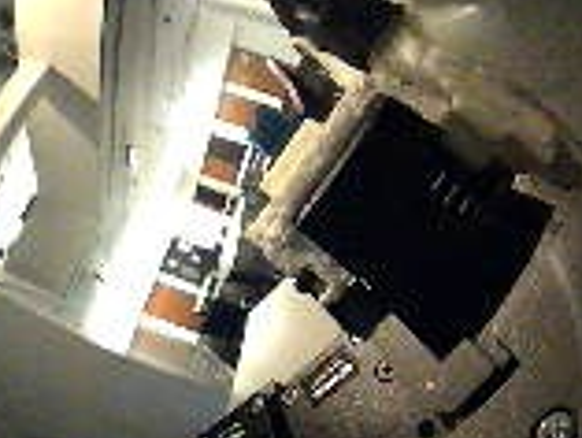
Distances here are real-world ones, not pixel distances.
[INFO] the spot at pixel x=50, y=187 / the spot at pixel x=168, y=61 distance: 3.08 metres
[INFO] estimated 3D distance, the spot at pixel x=50, y=436 to the spot at pixel x=231, y=302: 2.09 metres
[INFO] sensor-to-spot at pixel x=168, y=61 distance: 4.28 metres
[INFO] depth reading for the spot at pixel x=209, y=168: 6.53 metres
